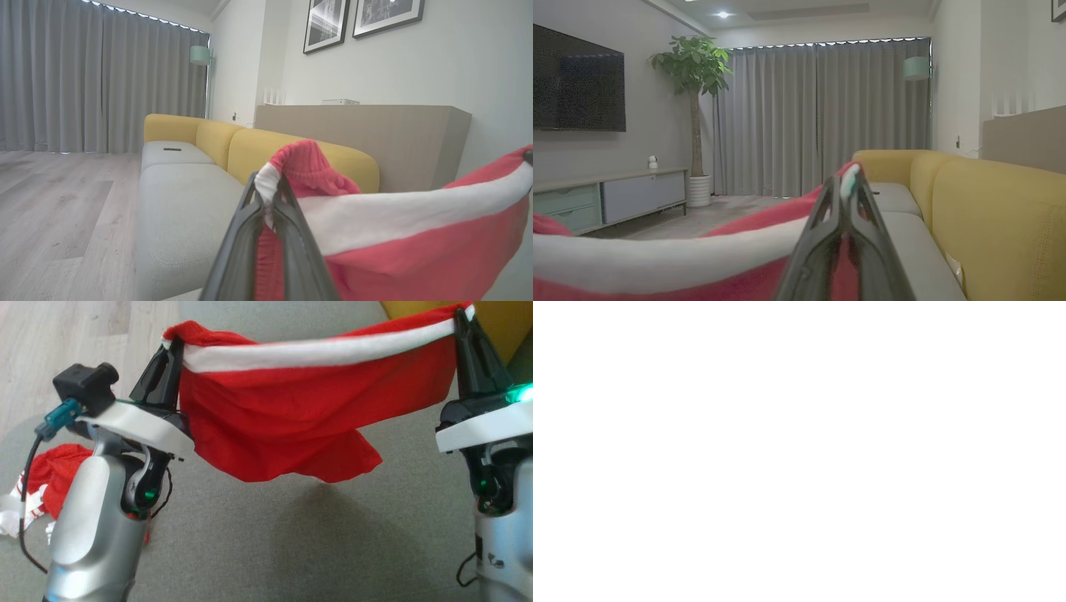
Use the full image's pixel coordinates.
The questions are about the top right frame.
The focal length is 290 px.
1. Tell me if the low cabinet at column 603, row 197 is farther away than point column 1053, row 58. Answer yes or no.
yes
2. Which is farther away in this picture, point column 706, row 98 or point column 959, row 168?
point column 706, row 98
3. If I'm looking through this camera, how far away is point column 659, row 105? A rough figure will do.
3.4 m
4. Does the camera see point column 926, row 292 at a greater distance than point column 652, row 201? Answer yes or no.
no
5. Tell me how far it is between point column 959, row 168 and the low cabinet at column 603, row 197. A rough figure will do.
2.4 m
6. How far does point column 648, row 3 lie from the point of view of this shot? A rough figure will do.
3.3 m
